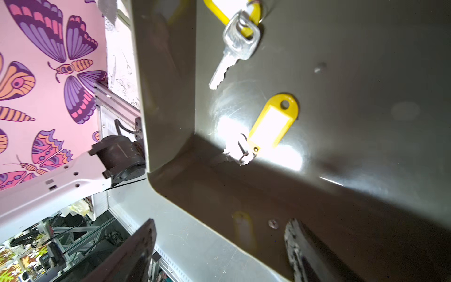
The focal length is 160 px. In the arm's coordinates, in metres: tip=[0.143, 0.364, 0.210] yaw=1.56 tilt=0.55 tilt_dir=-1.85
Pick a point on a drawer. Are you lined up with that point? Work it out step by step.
Drawer: at (365, 102)
Going straight down, the gripper lands at: (253, 183)
Offset right in the image ≈ 0.060 m
Offset up in the image ≈ 0.068 m
Image right, in the arm's axes = (cos(yaw), sin(yaw)) = (cos(1.56), sin(1.56)) = (0.011, 1.000)
Image up, in the arm's axes = (-sin(yaw), cos(yaw)) = (-1.000, 0.011)
Move = offset right * image right + offset up * image up = 0.060 * (0.011, 1.000) + 0.068 * (-1.000, 0.011) = (-0.067, 0.061) m
Goal = tip + move = (0.143, 0.364) + (-0.067, 0.061) = (0.076, 0.425) m
Distance to move = sqrt((-0.067)^2 + 0.061^2) = 0.091 m
Lined up (within 0.02 m)? 0.091 >= 0.02, so no
